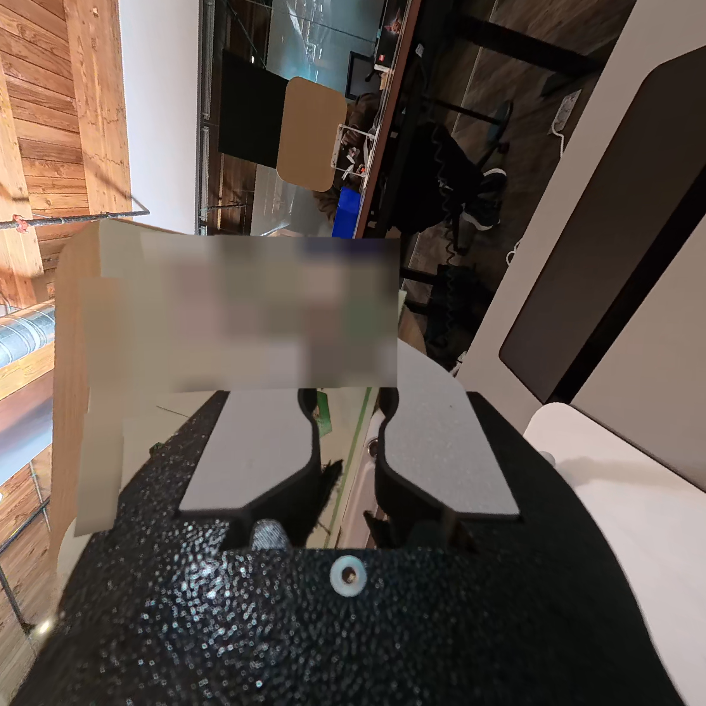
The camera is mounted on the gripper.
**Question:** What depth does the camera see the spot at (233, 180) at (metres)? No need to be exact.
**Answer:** That's 3.88 metres.

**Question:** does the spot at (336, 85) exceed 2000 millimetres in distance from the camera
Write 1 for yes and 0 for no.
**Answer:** 1

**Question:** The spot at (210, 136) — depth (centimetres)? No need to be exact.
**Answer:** 317 centimetres or so.

